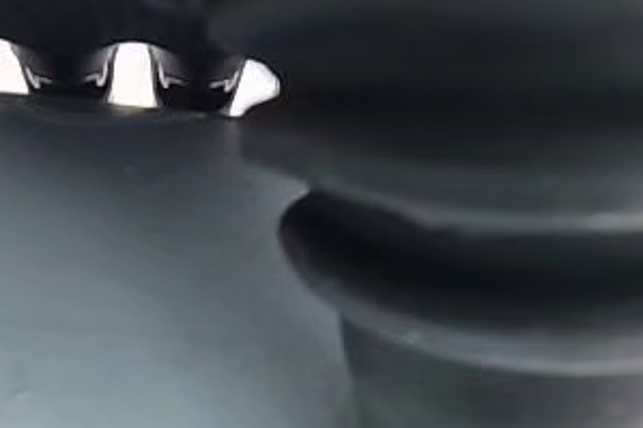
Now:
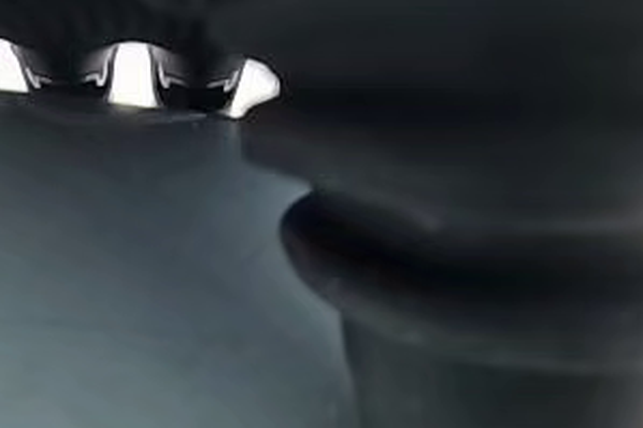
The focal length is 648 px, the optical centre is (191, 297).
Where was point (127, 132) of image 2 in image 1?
on the gripper
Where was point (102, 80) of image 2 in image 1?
on the gripper
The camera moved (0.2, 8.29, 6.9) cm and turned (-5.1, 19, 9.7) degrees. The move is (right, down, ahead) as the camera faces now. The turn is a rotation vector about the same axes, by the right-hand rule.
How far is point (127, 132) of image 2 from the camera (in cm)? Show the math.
Match in image 1: it moves with the camera, so can't triangulate
Depth ≈ 9.1 cm
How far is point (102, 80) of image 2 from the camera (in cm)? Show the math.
Match in image 1: it moves with the camera, so can't triangulate
Depth ≈ 10.6 cm
